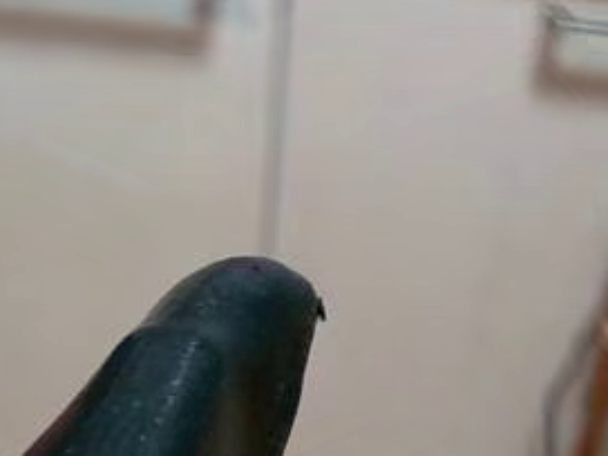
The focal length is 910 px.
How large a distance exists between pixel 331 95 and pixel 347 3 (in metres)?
0.068

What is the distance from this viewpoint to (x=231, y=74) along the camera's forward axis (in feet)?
2.155

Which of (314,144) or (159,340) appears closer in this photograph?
(159,340)

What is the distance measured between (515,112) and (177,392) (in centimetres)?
61.8

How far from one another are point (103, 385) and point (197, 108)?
23.94 inches

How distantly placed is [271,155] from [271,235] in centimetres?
6.8

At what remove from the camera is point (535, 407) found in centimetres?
78.6

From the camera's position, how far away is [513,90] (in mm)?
649

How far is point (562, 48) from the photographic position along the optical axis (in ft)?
2.069

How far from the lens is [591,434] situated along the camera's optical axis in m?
0.759

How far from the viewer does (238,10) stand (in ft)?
2.082

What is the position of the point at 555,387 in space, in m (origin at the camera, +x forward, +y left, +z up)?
(0.775, -0.222, -0.142)

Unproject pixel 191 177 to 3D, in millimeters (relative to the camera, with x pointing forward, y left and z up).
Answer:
(693, 82, 38)

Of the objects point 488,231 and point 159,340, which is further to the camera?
point 488,231

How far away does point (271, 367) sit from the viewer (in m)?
0.087

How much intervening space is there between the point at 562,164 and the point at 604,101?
0.191 ft

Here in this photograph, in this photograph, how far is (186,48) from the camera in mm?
649

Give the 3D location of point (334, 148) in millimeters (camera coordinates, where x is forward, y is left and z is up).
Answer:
(678, -24, 59)

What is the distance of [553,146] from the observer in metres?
0.668

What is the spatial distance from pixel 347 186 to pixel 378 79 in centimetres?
8.8
